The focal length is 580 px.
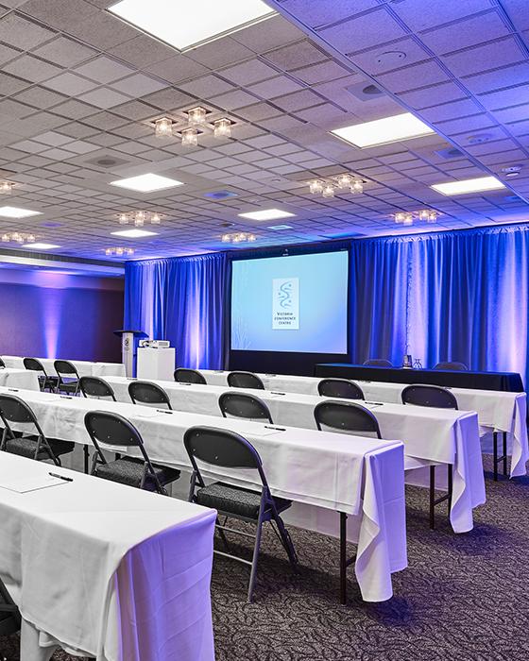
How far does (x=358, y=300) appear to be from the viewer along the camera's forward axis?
442 inches

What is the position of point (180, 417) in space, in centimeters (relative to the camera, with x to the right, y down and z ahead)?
(-56, 59, 390)

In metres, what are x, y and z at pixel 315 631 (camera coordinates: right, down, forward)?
(0.23, 1.37, 2.65)

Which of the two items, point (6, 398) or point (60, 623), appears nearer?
point (60, 623)

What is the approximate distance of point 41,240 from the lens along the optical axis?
39.8 feet

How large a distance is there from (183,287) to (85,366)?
5.83m

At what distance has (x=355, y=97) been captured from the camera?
4.48 meters

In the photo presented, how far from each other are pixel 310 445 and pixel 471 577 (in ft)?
4.09

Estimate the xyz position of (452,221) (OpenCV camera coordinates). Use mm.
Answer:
(3046, -1772, 9438)

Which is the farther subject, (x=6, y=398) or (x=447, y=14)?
(x=6, y=398)

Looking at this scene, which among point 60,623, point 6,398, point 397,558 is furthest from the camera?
point 6,398

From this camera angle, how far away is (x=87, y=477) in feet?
8.05

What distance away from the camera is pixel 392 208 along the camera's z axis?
8.52 metres

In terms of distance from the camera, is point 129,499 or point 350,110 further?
point 350,110

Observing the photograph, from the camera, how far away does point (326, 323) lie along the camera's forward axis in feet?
37.9

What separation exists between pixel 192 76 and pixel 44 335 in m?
12.9

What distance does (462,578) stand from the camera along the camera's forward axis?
328 cm

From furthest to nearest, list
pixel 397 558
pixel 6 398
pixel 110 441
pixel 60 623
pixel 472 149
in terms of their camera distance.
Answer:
pixel 472 149 > pixel 6 398 > pixel 110 441 > pixel 397 558 > pixel 60 623

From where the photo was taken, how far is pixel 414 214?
895cm

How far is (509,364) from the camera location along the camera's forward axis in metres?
9.59

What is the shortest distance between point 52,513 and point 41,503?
12 centimetres

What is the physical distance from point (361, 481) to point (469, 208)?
260 inches

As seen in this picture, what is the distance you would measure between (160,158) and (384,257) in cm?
593
